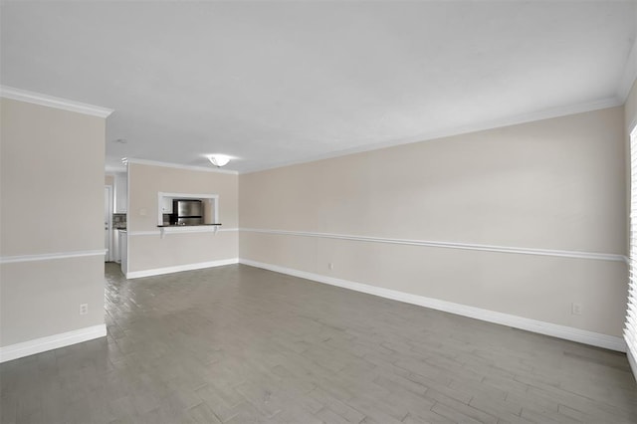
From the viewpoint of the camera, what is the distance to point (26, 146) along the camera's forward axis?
2762mm

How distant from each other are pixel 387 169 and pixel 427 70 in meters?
2.48

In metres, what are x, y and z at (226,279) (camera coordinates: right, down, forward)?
(-1.90, 1.39, 5.88)

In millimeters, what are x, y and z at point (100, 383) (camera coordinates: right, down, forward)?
(-1772, 1392, 2309)

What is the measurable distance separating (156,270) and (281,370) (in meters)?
4.95

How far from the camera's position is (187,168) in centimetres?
680

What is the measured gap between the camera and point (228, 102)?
2932 mm

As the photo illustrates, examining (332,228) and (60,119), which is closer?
(60,119)

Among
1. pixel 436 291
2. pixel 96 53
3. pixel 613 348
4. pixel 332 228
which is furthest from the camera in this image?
pixel 332 228

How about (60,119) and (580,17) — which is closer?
(580,17)

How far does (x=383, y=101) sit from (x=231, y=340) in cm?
301

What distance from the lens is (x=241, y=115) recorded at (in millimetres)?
3357

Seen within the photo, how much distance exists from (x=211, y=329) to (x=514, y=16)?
3883mm

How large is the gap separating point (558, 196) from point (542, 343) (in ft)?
5.24

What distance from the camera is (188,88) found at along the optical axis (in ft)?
8.50

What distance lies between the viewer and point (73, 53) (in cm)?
202

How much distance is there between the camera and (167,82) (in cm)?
247

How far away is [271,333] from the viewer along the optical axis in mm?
3258

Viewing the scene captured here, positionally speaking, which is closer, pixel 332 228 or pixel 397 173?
pixel 397 173

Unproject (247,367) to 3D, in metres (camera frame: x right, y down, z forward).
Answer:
(-0.64, 1.39, 2.54)

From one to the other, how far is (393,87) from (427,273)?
276 centimetres

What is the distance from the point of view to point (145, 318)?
12.1 ft

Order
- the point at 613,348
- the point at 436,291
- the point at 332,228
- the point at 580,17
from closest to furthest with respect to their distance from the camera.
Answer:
the point at 580,17 < the point at 613,348 < the point at 436,291 < the point at 332,228
